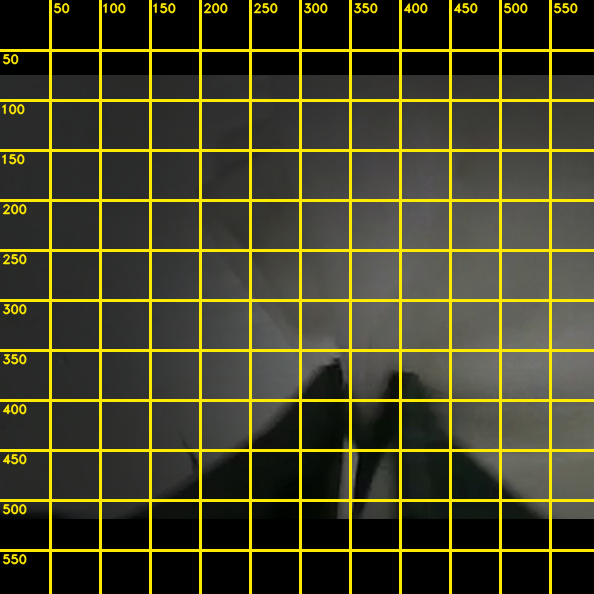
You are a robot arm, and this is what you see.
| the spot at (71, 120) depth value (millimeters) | 168 |
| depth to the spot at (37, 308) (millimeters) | 190 |
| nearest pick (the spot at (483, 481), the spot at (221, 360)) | spot at (483, 481) |
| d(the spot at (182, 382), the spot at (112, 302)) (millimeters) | 25 |
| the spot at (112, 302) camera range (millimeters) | 187 |
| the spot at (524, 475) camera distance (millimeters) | 186 |
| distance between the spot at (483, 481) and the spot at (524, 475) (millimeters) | 105 |
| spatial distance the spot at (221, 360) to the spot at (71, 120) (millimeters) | 62 |
